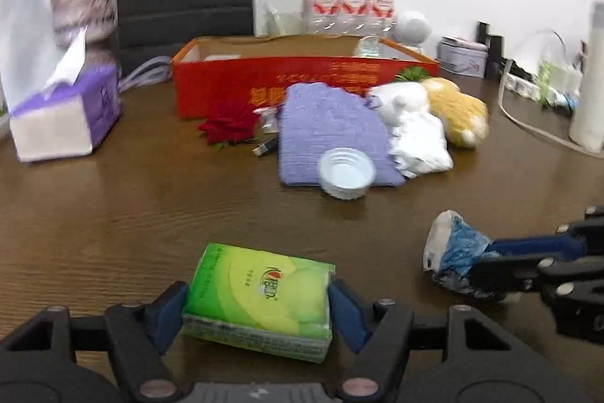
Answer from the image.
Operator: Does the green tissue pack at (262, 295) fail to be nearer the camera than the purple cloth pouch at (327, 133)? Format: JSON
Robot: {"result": "no"}
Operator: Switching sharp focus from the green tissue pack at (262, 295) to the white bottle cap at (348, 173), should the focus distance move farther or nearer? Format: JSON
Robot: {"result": "farther"}
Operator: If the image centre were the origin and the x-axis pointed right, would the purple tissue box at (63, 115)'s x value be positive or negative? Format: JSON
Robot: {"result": "negative"}
